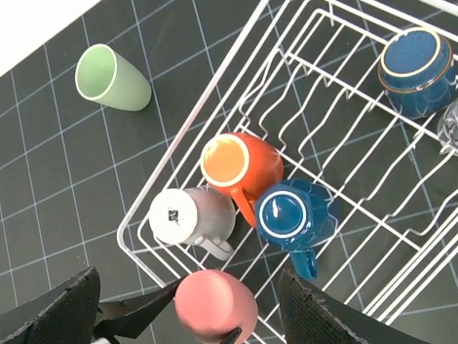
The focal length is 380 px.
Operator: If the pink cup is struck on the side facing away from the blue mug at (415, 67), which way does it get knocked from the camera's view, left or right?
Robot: right
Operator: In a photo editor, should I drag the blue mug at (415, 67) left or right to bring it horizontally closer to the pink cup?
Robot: left
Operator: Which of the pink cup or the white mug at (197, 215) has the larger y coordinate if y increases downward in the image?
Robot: the pink cup
